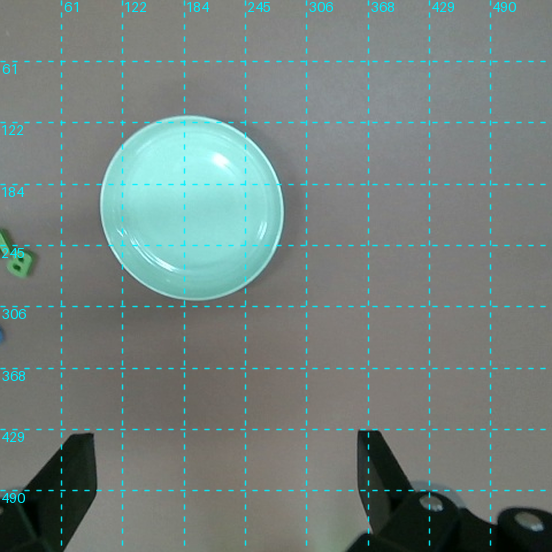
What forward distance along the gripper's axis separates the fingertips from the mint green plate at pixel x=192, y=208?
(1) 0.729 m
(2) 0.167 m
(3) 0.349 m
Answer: (3)
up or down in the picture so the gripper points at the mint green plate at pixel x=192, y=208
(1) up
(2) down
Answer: (1)
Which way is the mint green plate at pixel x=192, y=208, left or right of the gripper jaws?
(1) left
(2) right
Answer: (1)
